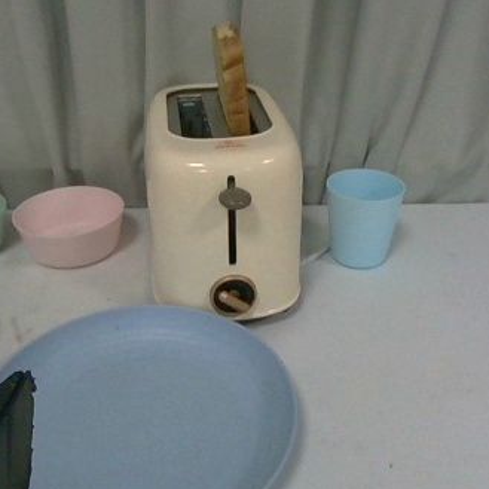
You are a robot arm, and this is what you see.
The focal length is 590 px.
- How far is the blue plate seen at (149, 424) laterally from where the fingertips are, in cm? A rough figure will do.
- Should be 5 cm left.
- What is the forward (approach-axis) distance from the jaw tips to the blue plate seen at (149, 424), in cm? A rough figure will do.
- Around 23 cm forward.
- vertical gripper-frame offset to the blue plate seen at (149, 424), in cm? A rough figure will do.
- About 26 cm down.
